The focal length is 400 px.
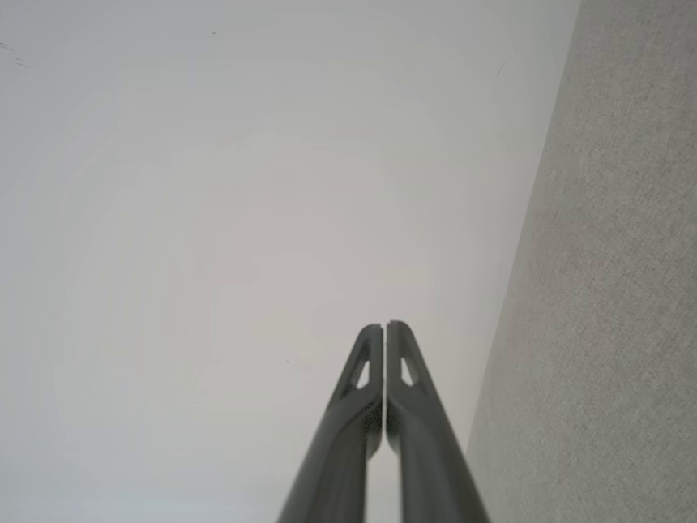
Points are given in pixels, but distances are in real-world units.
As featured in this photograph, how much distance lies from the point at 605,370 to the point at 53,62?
61.8 cm

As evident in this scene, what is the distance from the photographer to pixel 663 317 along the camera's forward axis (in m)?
0.18

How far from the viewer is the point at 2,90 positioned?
0.47 meters

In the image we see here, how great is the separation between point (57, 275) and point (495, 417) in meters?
0.62

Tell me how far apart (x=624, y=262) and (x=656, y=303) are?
36mm

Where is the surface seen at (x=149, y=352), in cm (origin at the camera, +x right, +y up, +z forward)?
(-30.2, -13.8, 62.3)

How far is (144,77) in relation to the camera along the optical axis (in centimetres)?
47.3

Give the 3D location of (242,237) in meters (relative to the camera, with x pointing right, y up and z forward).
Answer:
(-0.143, 0.033, 0.553)

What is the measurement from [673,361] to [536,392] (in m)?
0.18

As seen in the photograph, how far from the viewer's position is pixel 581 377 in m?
0.26

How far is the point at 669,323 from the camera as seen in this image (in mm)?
179

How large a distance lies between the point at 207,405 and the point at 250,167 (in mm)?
397

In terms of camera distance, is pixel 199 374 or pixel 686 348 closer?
pixel 686 348

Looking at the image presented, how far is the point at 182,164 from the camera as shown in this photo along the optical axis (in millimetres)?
515

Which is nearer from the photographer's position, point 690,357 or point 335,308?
point 690,357

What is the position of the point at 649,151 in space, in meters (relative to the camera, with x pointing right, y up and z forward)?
(0.161, 0.059, 0.199)

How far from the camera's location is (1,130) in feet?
1.62

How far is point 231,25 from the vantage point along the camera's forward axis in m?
0.46

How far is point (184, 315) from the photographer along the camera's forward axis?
0.60m

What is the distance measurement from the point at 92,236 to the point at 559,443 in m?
0.59

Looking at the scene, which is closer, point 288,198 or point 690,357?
point 690,357
